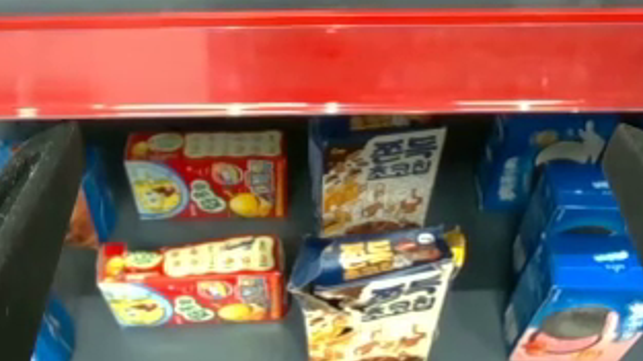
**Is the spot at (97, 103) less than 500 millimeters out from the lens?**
yes

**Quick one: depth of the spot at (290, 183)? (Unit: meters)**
0.684

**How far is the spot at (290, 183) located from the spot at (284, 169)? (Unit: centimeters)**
5.9

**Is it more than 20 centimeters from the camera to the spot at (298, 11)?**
yes

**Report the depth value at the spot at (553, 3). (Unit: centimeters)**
25.7

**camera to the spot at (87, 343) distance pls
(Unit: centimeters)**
58.4

